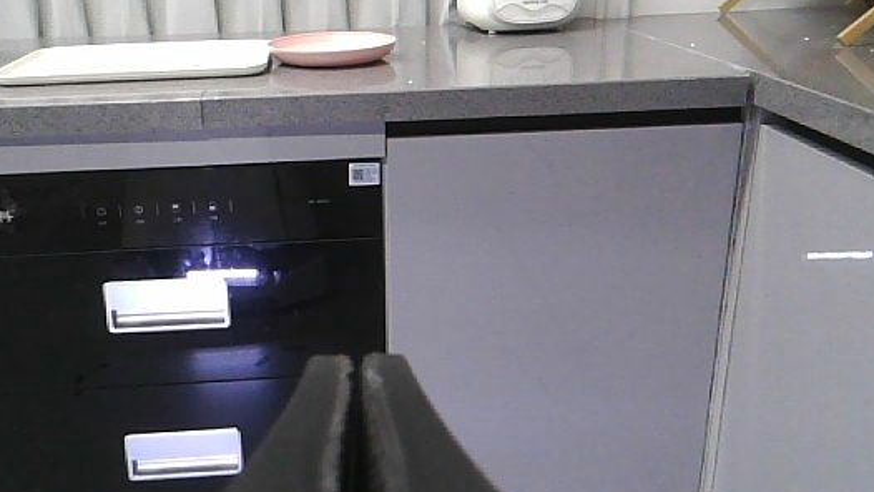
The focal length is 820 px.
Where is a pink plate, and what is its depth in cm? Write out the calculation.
Location: (319, 49)
Endpoints: (271, 49), (391, 49)
Span in pixels = 391 - 271 = 120 px
Physical span ~ 18.1 cm
Distance = focal length * physical span / span in pixels = 820 * 18.1 / 120 = 123.7 cm
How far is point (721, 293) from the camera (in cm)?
113.3
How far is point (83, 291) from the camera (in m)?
1.10
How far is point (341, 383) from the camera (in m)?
0.11
